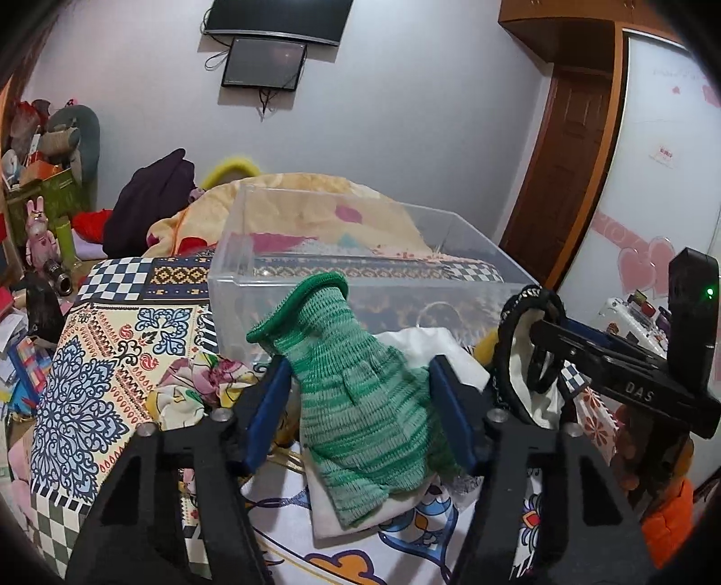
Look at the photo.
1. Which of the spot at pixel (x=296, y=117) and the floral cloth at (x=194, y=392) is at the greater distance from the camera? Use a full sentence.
As for the spot at pixel (x=296, y=117) and the floral cloth at (x=194, y=392), the farther away is the spot at pixel (x=296, y=117).
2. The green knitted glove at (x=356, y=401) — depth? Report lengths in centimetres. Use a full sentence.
The z-distance from the camera to the green knitted glove at (x=356, y=401) is 9.4 centimetres.
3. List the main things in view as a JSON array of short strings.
["green knitted item", "clear plastic bin", "patterned bedding", "white cloth", "wall-mounted screen", "brown door", "white door with pink hearts", "pink rabbit figure", "dark purple cloth", "black gripper with blue tips", "second black gripper marked DAS"]
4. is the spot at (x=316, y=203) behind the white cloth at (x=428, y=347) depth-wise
Yes.
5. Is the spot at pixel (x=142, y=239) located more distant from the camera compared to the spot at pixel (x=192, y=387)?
Yes.
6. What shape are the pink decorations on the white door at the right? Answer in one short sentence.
They are heart-shaped.
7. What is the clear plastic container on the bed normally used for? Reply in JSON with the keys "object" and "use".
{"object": "clear plastic container", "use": "storing or holding things"}
